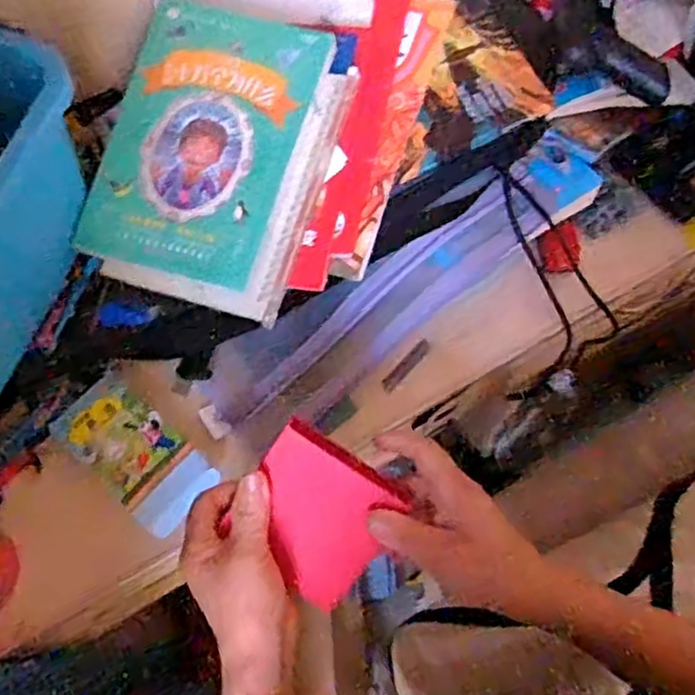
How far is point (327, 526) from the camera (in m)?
0.430
